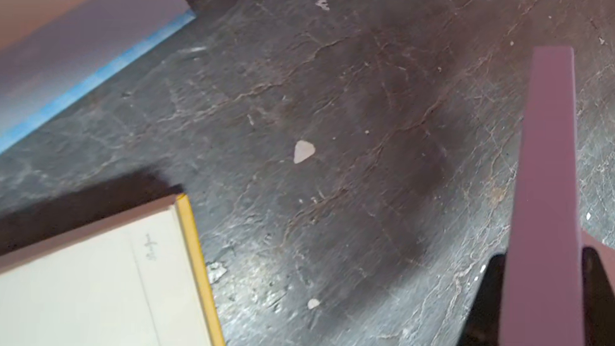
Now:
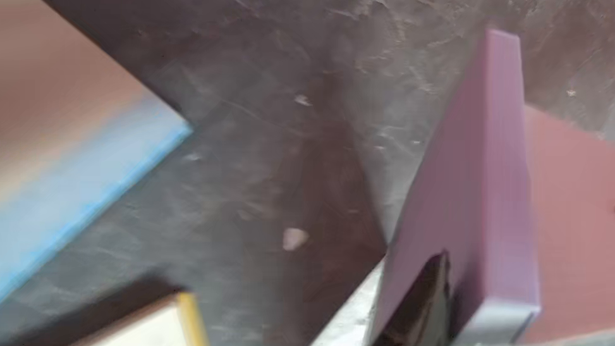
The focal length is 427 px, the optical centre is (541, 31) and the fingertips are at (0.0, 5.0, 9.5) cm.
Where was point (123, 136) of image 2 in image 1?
[118, 13]
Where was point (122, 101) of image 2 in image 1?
out of view
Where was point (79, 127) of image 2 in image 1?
out of view
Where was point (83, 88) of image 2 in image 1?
out of view
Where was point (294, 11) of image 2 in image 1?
out of view
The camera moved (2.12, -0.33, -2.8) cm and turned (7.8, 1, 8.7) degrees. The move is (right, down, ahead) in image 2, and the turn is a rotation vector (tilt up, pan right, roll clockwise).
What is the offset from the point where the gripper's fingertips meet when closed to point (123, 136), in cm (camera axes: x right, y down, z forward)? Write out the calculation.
In image 1: (118, 13)
Lens distortion: small
With the camera's turn undone = (118, 13) rotated by (-7.8, -1, -8.7) degrees = (104, 138)
Disparity in x = 104 - 123 = -19 px
Pixels from centre = 104 - 541 = -437 px
Depth = (focal length * move right - pixels from centre * move ahead) / disparity = (427 * 2.12 - (-437) * (-2.8)) / (-19) = (905.24 - 1223.6) / (-19) = -318.36 / (-19) = 16.8 cm
Right of the camera: about -16.5 cm
Down from the camera: about 3.9 cm
From the fingertips = (right, down, depth) - fingertips = (-16.5, 3.9, 16.8) - (0.0, 5.0, 9.5) = (-16.5, -1.1, 7.3) cm
If I closed now, would that point be between the fingertips? no
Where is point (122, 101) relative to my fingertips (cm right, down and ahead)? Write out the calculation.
In image 1: out of view, so can't triangulate
Estimated depth: about 16.1 cm
Right of the camera: about -15.9 cm
Down from the camera: about 2.5 cm
From the fingertips = (right, down, depth) - fingertips = (-15.9, 2.5, 16.1) - (0.0, 5.0, 9.5) = (-15.9, -2.5, 6.6) cm
If I closed now, would that point be between the fingertips? no
